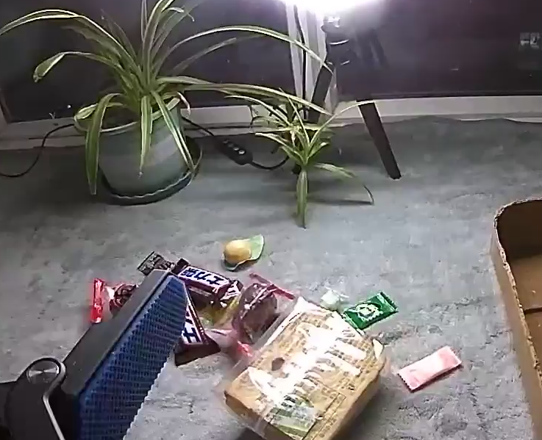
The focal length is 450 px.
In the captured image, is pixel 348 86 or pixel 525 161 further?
pixel 348 86

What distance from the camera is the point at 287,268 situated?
462 mm

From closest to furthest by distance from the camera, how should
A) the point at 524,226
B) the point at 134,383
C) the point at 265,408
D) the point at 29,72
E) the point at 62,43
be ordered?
the point at 134,383, the point at 265,408, the point at 524,226, the point at 62,43, the point at 29,72

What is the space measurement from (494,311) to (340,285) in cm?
14.8

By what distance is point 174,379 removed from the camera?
383mm

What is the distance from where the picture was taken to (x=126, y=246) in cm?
53.0

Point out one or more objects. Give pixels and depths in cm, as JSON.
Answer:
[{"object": "potted plant", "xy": [143, 154], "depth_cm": 48.0}, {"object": "red packet", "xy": [427, 368], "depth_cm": 34.3}, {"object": "small yellow snack", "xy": [237, 252], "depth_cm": 47.4}, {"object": "green packet", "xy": [370, 308], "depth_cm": 40.2}, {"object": "tripod", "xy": [337, 47], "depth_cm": 46.5}]

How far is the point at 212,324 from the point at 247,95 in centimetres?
26.4

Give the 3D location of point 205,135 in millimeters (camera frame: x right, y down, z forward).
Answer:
(-104, -128, 696)

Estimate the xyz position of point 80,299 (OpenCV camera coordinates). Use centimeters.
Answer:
(-21.5, 9.3, 47.3)

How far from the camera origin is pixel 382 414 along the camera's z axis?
0.32 meters

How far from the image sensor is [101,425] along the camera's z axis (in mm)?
81

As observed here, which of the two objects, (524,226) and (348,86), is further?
(348,86)

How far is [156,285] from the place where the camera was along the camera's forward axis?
11.1cm

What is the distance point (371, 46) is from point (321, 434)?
52.6 centimetres

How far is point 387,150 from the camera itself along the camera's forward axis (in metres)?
0.53

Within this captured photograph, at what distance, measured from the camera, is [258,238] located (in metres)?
0.50

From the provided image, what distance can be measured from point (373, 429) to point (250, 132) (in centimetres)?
48.2
